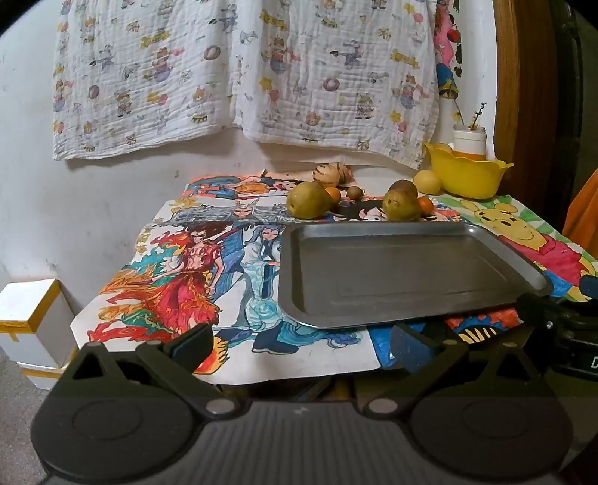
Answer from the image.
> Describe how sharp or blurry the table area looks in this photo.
The table area looks fairly sharp, with the drawings on its covering easy to make out.
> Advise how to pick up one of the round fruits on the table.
Grip it gently around its sides.
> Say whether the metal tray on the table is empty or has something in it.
The metal tray is empty.
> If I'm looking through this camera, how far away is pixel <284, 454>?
44 mm.
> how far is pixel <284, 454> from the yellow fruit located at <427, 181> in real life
594 mm.
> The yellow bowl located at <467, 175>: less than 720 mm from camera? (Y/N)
Y.
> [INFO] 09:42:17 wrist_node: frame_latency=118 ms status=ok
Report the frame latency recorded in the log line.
118 ms
